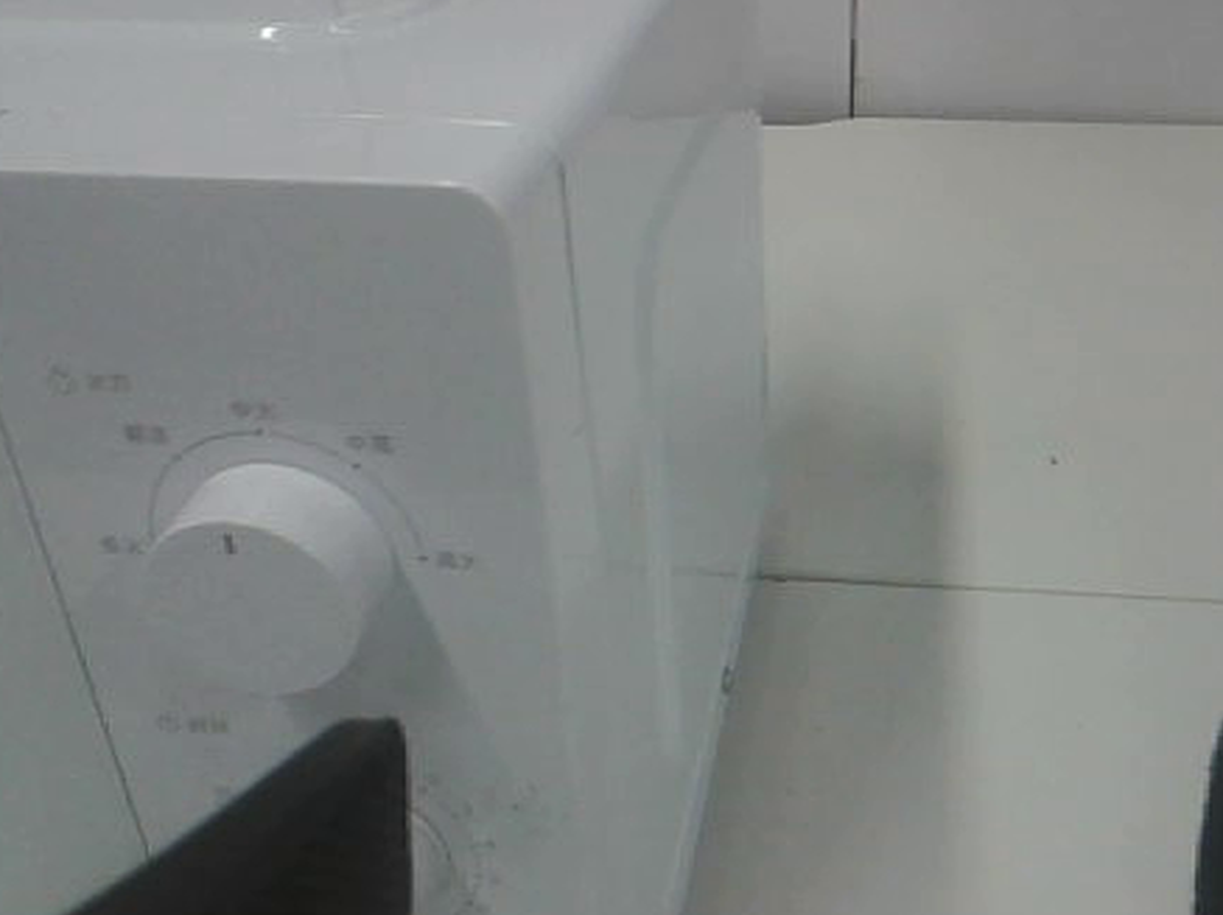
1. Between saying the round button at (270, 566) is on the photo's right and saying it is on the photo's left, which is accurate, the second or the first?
The second
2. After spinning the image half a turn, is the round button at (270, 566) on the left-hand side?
No
